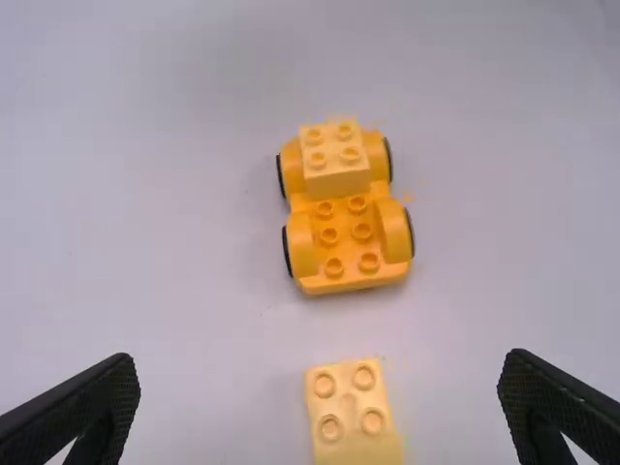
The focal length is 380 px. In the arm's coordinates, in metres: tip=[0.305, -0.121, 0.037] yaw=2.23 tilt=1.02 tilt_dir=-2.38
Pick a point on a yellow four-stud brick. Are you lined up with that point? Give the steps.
Yellow four-stud brick: pixel (353, 445)
Where the gripper would land if lowered straight down: (347, 407)
Gap right in the image ~ 0.002 m
Gap up in the image ~ -0.013 m
Image right, in the arm's axes = (cos(yaw), sin(yaw)) = (cos(2.23), sin(2.23)) = (-0.612, 0.790)
Image up, in the arm's axes = (-sin(yaw), cos(yaw)) = (-0.790, -0.612)
Move = gap right * image right + gap up * image up = 0.002 * (-0.612, 0.790) + (-0.013) * (-0.790, -0.612) = (0.009, 0.010) m
New position = tip + move = (0.305, -0.121) + (0.009, 0.010) = (0.314, -0.111) m
Length of the move = sqrt(0.009**2 + 0.010**2) = 0.013 m
Lined up (within 0.02 m)? 0.013 < 0.02, so yes
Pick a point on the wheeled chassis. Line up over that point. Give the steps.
Wheeled chassis: pixel (346, 222)
Where the gripper would land if lowered straight down: (347, 407)
Gap right in the image ~ 0.004 m
Gap up in the image ~ 0.080 m
Image right, in the arm's axes = (cos(yaw), sin(yaw)) = (cos(2.23), sin(2.23)) = (-0.612, 0.790)
Image up, in the arm's axes = (-sin(yaw), cos(yaw)) = (-0.790, -0.612)
Move = gap right * image right + gap up * image up = 0.004 * (-0.612, 0.790) + 0.080 * (-0.790, -0.612) = (-0.066, -0.046) m
New position = tip + move = (0.305, -0.121) + (-0.066, -0.046) = (0.239, -0.167) m
Length of the move = sqrt((-0.066)**2 + (-0.046)**2) = 0.080 m
Lined up to begin with (within 0.02 m)? 0.080 >= 0.02, so no
